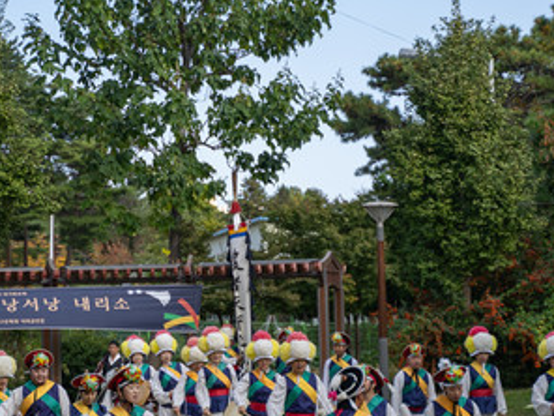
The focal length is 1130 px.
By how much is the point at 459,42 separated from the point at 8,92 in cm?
1275

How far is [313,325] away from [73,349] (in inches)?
287

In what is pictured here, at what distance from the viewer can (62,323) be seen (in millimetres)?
21892

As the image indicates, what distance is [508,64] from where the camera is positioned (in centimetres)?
3688

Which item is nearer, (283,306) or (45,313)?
(45,313)

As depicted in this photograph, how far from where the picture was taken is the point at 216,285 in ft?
121

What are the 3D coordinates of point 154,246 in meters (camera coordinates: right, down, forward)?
(-5.55, 1.74, 51.13)

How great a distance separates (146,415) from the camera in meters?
11.2

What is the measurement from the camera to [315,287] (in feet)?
121

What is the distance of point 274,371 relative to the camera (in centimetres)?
1597

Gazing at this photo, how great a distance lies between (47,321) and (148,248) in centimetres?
3030

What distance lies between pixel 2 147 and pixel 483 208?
1499 cm

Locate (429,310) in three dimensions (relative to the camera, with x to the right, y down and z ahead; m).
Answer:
(4.32, 2.89, 31.96)

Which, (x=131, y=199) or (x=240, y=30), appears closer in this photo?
(x=240, y=30)

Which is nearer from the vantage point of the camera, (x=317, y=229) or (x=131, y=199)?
(x=317, y=229)

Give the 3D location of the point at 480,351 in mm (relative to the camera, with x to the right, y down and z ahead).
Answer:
(2598, 1832, 14420)

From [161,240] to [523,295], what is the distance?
24.7 metres

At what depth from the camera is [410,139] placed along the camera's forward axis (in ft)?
106

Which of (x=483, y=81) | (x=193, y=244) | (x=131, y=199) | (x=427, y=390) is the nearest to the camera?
(x=427, y=390)

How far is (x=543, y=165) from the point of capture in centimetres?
3087

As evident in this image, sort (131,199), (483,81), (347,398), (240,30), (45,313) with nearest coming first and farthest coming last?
(347,398), (45,313), (240,30), (483,81), (131,199)

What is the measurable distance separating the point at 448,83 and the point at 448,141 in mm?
1594

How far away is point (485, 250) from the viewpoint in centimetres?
3130
